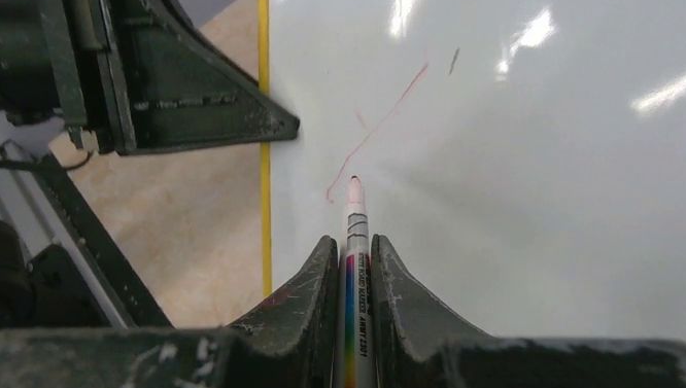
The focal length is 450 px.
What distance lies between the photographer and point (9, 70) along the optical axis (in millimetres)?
211

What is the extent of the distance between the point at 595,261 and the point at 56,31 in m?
0.253

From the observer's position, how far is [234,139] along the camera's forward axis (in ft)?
0.764

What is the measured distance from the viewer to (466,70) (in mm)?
191

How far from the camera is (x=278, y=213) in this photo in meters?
0.269

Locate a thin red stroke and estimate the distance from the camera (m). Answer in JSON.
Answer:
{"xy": [410, 86], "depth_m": 0.209}

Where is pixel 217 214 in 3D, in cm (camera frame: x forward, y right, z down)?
(44.4, -12.1, 2.0)

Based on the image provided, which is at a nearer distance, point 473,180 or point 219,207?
point 473,180

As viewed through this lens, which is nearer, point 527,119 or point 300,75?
point 527,119

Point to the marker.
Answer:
(353, 206)

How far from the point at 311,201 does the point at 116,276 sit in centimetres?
28.8

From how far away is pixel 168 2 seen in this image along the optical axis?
0.767 feet

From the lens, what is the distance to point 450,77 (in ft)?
0.645

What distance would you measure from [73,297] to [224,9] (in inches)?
17.91

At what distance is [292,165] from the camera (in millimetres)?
256

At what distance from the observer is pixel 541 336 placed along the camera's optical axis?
217 mm

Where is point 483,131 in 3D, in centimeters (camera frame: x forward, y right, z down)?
(19.6, 6.3, -2.8)

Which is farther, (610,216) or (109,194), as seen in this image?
(109,194)

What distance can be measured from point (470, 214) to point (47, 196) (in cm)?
50.4
